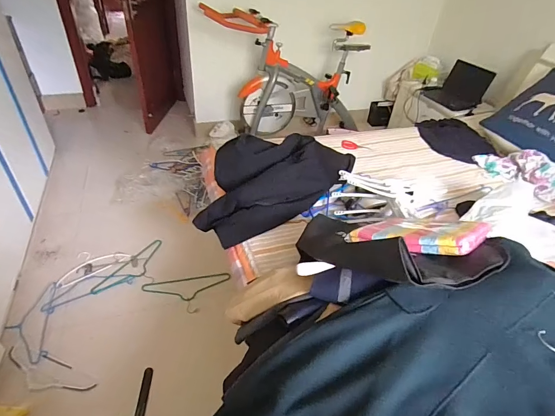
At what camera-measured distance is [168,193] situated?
2194mm

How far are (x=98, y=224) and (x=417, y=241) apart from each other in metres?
1.811

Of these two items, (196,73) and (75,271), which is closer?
(75,271)

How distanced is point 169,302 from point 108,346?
0.983 ft

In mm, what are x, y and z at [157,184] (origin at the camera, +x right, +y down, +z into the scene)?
(-786, -156, 2235)

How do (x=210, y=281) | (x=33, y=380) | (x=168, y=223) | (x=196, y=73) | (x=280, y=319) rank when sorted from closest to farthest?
(x=280, y=319) < (x=33, y=380) < (x=210, y=281) < (x=168, y=223) < (x=196, y=73)

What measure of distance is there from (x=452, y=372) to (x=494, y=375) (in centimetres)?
7.5

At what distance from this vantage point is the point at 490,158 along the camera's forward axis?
188.0 centimetres

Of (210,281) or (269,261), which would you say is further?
(210,281)

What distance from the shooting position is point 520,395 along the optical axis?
62.8cm

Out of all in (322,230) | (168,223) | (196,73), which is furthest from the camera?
(196,73)

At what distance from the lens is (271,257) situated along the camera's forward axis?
1.184 m

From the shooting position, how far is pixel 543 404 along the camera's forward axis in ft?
2.010

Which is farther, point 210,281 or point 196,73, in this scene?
point 196,73

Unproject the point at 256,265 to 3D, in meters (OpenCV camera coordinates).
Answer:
(-0.072, 0.199, 1.177)

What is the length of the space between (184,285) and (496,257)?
4.346ft

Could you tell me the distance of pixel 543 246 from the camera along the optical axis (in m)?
1.219

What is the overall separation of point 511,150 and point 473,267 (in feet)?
4.663

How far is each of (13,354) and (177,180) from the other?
124.8cm

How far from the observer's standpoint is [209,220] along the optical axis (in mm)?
1328

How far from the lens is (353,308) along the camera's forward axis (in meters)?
0.835

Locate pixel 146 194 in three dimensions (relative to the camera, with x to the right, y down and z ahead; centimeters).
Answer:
(-84.3, -8.9, 218.9)

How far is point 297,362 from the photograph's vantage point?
79.3 cm
